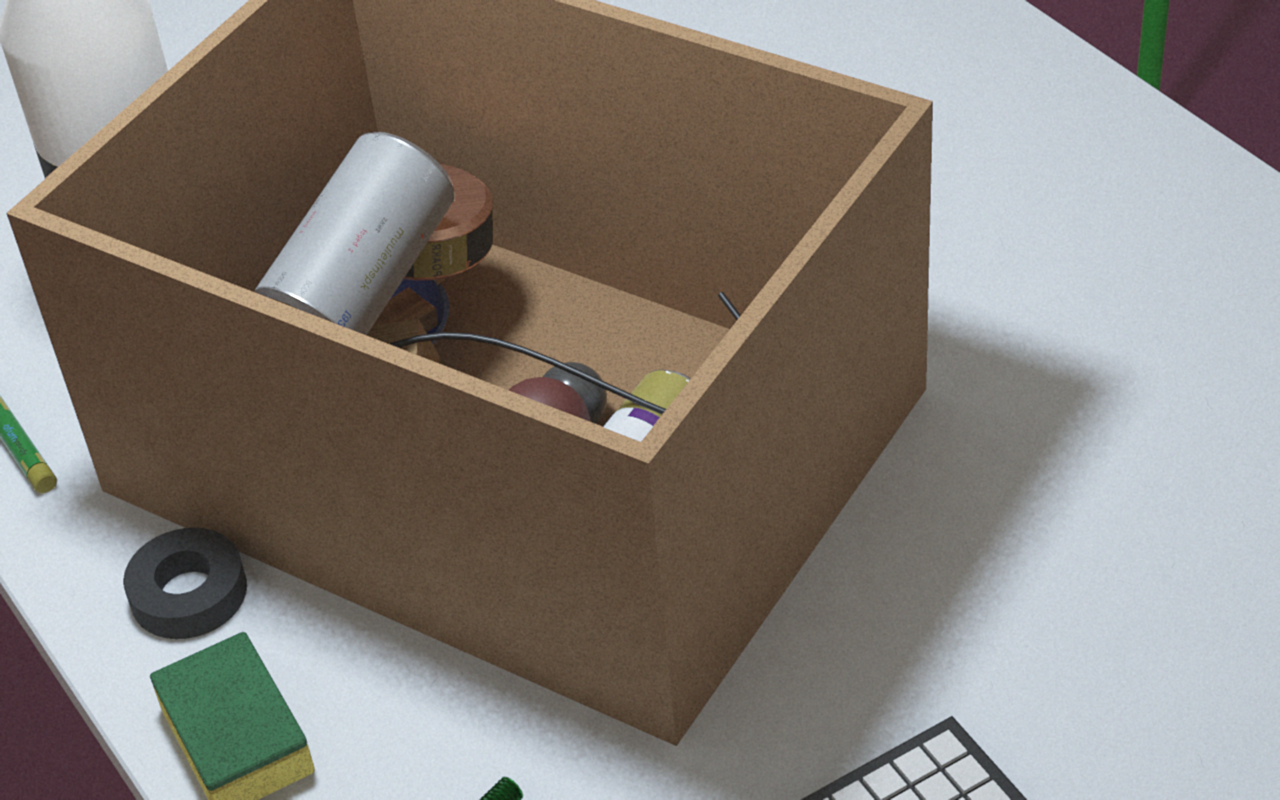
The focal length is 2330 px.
lens-to-sponge located at (232, 721) distance: 1.23 metres.
the can located at (362, 233) ↔ the sponge located at (232, 721) distance: 0.28 metres.
pixel (410, 130) distance from viewpoint: 1.49 metres.
